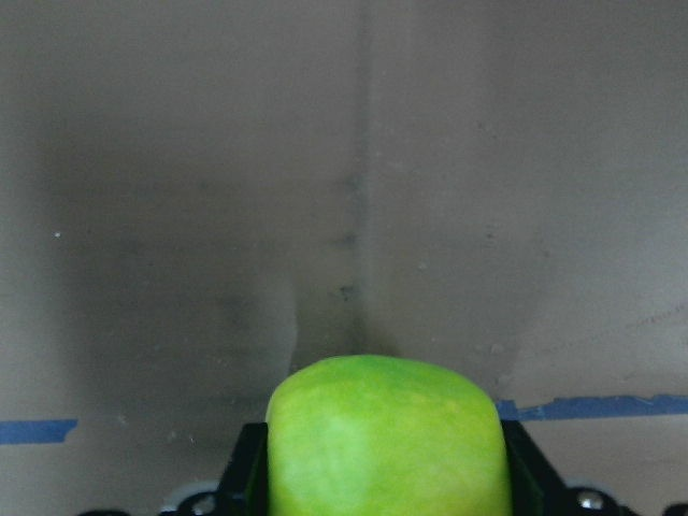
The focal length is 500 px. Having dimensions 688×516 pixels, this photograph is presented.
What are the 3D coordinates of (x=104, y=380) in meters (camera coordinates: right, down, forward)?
(-0.088, 0.044, 0.180)

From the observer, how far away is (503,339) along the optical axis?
18.7cm

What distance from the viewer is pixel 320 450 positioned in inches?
5.07

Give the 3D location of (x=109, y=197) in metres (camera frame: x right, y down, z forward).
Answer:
(-0.077, -0.019, 0.160)

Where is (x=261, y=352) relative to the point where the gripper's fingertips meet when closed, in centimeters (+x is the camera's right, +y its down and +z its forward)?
(-4.3, -2.4, 2.1)

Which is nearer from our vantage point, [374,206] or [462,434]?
[462,434]

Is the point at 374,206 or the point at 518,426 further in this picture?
the point at 374,206

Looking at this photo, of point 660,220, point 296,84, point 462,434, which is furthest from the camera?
point 660,220

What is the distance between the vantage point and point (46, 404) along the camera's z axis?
0.18 metres

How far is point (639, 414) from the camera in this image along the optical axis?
0.20m

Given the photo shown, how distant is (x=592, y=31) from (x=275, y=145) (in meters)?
0.11

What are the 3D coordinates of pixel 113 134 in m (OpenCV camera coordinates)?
(-0.073, -0.038, 0.155)

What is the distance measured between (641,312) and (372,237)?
0.11m

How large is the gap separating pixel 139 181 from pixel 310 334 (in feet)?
0.26

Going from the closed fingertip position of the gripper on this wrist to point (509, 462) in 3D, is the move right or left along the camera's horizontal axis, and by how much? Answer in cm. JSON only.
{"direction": "right", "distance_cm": 3.2}

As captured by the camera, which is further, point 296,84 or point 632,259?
point 632,259

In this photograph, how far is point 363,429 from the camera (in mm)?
129

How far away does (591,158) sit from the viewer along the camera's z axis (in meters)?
0.17

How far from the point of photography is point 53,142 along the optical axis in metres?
0.15

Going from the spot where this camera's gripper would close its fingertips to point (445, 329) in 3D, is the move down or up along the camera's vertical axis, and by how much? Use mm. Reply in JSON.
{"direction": "up", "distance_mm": 32}

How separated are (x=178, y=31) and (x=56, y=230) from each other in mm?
75

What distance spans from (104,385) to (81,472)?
41 millimetres

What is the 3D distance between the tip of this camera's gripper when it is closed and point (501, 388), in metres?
0.06

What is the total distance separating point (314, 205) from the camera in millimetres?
166

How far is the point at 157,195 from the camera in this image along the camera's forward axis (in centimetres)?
16.1

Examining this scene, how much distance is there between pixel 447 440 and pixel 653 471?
0.14 m

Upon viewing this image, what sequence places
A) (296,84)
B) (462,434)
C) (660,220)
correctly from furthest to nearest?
1. (660,220)
2. (296,84)
3. (462,434)
